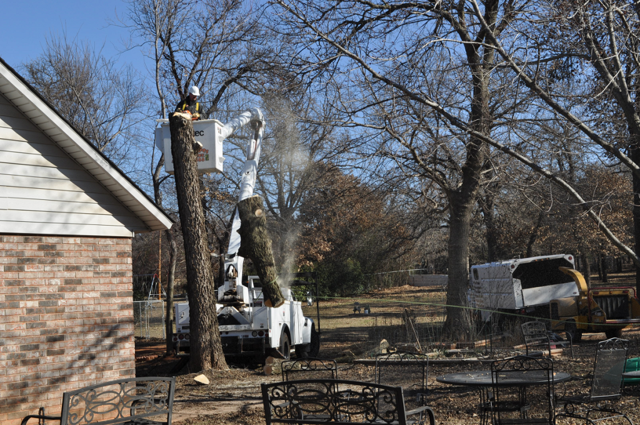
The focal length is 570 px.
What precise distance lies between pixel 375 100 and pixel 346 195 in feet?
15.4

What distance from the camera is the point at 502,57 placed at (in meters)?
8.73

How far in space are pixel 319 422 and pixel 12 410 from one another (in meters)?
4.89

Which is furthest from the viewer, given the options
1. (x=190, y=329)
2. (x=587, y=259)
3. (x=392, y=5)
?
(x=587, y=259)

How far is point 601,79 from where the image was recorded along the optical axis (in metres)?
8.61

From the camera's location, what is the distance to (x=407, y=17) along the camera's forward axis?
868 centimetres

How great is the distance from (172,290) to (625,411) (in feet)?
46.4

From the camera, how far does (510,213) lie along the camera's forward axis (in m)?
15.9

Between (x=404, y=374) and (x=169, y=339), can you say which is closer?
(x=404, y=374)

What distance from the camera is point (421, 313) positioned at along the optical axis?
1606 cm

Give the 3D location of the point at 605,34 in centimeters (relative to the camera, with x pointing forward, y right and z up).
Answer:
(845, 420, 263)

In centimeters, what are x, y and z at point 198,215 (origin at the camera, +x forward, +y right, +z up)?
(1269, -268, -6)

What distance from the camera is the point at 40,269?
801 cm

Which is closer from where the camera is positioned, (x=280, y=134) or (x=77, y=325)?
(x=77, y=325)

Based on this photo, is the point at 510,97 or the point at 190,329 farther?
the point at 190,329

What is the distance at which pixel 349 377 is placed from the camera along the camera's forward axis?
10961 mm

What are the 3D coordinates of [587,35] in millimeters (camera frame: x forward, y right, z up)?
(7676, 3570, 2367)

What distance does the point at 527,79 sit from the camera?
7766 millimetres

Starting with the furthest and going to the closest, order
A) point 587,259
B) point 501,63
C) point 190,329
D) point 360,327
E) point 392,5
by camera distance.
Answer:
point 587,259 > point 360,327 > point 190,329 > point 392,5 > point 501,63

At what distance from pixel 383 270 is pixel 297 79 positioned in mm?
31555

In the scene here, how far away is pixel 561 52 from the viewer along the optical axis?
8.67 m

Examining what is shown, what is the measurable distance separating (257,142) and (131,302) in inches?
274

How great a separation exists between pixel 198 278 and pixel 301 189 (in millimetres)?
10933
